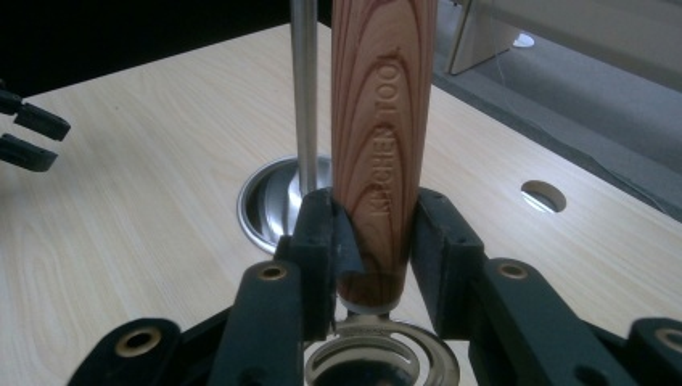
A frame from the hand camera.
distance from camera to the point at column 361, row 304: 10.3 cm
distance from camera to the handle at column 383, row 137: 8.5 cm
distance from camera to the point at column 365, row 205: 9.1 cm
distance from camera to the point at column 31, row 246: 32.2 cm
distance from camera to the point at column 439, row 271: 7.7 cm
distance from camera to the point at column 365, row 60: 7.9 cm
